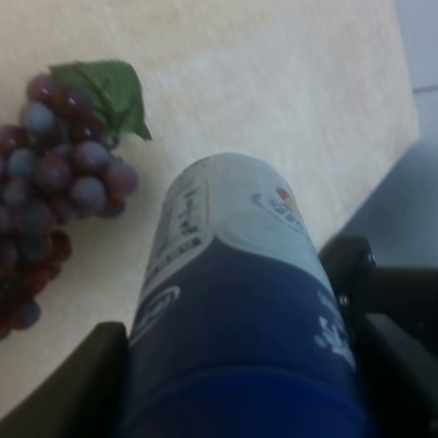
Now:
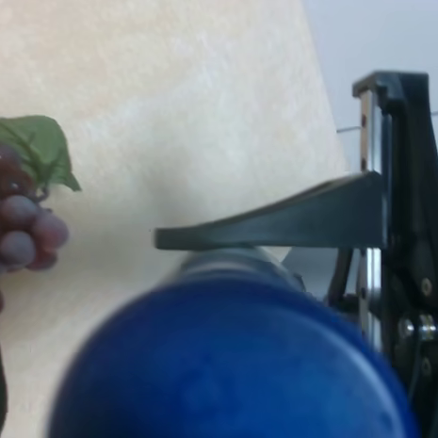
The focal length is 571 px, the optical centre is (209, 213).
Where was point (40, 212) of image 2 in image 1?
[112, 159]
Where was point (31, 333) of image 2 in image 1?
[96, 280]
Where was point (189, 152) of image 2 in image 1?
[258, 107]
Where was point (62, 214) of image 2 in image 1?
[132, 162]
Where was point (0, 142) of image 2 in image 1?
[74, 87]
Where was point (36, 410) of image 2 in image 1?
hidden
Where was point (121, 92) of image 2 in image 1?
[193, 42]
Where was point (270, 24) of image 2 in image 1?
out of view
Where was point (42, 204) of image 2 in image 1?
[113, 152]
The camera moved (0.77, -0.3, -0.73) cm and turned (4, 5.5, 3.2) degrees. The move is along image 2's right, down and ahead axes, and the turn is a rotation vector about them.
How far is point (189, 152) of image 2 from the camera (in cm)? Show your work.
In image 1: (258, 107)
Lens distortion: small
Without the rotation = (258, 107) rotated by (-4, -5.5, -3.2) degrees = (198, 147)
Disparity in x = 198 - 189 = 9 px, too small to triangulate
Depth by eye ~ 51.5 cm
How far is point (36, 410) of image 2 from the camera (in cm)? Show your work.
In image 1: hidden, so can't triangulate
Depth by eye ~ 36.6 cm
